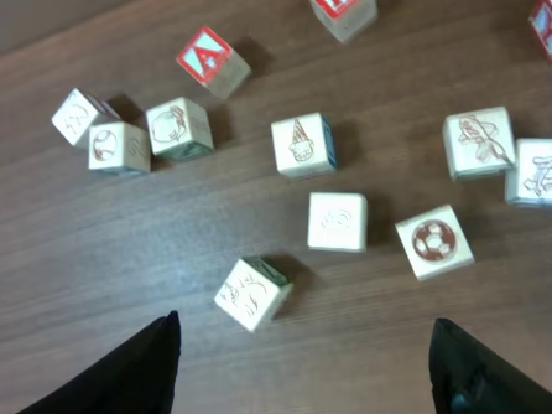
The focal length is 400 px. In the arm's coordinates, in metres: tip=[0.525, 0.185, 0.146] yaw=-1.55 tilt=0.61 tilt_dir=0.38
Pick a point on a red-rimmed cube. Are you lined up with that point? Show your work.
Red-rimmed cube: at (211, 60)
Going straight down, the gripper lands at: (366, 282)
Error right in the image ≈ -0.093 m
Error up in the image ≈ 0.138 m
Image right, in the arm's axes = (cos(yaw), sin(yaw)) = (cos(-1.55), sin(-1.55)) = (0.021, -1.000)
Image up, in the arm's axes = (-sin(yaw), cos(yaw)) = (1.000, 0.021)
Move = error right × image right + error up × image up = -0.093 × (0.021, -1.000) + 0.138 × (1.000, 0.021) = (0.136, 0.096) m
Goal = tip + move = (0.525, 0.185) + (0.136, 0.096) = (0.661, 0.281) m
Distance to move = √(0.136² + 0.096²) = 0.166 m
Lined up (within 0.02 m)? 0.166 ≥ 0.02, so no
